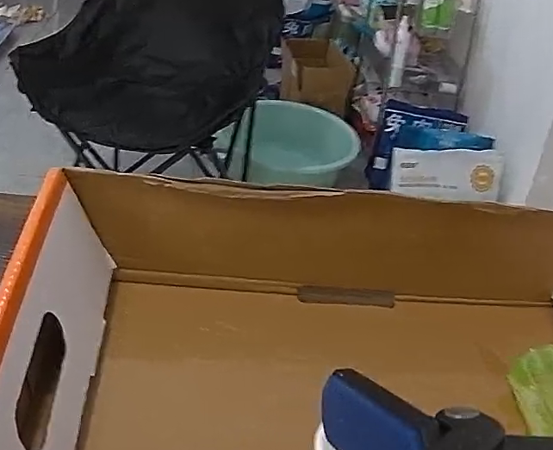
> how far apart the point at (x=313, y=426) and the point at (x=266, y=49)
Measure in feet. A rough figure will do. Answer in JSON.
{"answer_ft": 4}
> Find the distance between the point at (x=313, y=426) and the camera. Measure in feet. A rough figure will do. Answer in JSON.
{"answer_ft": 1}
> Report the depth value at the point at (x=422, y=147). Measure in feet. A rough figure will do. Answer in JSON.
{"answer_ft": 6}
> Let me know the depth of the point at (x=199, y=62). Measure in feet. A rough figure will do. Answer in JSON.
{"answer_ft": 5}
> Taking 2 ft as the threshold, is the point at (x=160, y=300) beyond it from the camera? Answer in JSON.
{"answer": false}
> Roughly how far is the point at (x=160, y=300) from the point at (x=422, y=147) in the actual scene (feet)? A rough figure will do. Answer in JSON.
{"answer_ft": 5}
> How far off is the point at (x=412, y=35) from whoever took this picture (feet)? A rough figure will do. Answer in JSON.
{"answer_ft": 6}
